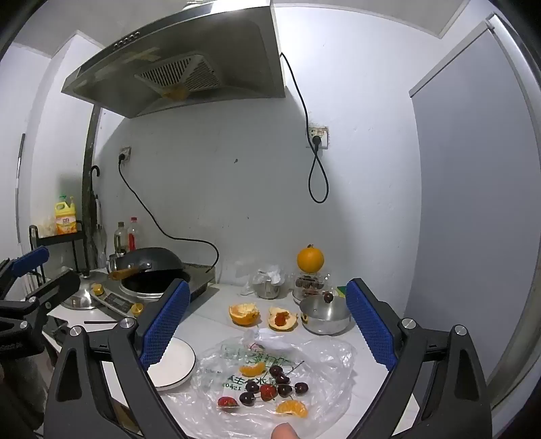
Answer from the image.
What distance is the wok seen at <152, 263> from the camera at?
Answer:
65.2 cm.
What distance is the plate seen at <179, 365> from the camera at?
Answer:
35.2 cm.
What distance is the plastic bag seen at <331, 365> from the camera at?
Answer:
32.3 cm.
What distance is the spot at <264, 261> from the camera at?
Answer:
85.8 cm.
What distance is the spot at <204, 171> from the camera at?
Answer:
86.6 cm.
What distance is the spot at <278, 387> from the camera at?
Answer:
31.1 cm.
